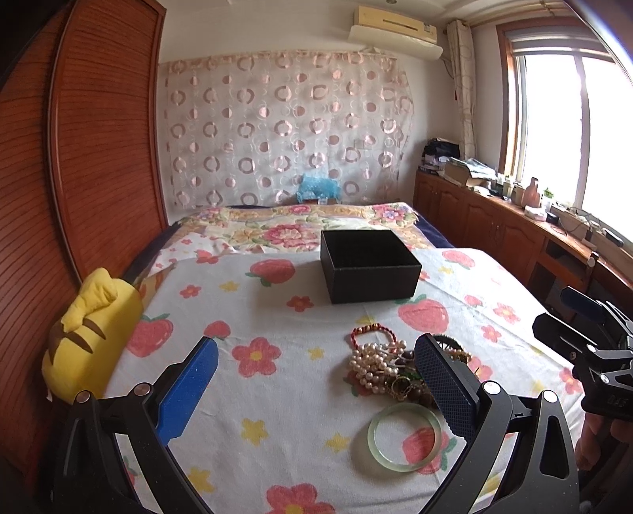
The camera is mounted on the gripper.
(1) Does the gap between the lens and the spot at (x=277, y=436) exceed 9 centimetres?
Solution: yes
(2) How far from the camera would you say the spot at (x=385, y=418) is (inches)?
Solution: about 7.4 inches
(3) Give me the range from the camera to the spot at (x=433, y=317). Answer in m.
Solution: about 0.308 metres
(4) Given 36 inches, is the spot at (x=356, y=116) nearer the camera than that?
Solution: no
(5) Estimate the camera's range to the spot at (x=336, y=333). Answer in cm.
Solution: about 28.6 centimetres
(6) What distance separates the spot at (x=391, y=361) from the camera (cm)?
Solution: about 23.2 centimetres
